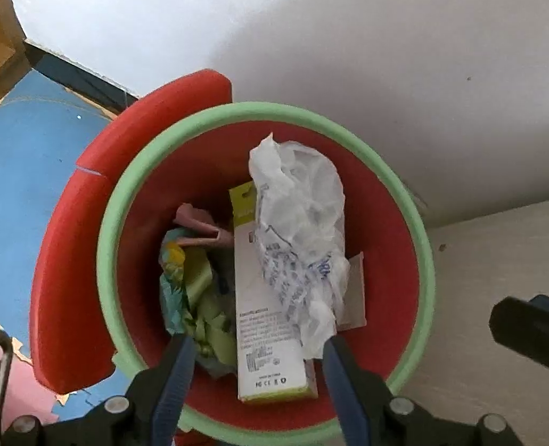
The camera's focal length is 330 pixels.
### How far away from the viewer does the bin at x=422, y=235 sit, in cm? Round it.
25 cm

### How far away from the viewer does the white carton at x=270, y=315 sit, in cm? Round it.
25 cm

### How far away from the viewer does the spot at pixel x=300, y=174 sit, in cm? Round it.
23 cm

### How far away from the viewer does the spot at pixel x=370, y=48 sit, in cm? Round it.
29 cm

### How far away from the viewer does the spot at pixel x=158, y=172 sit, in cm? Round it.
22 cm

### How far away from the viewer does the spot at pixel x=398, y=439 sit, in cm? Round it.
6 cm

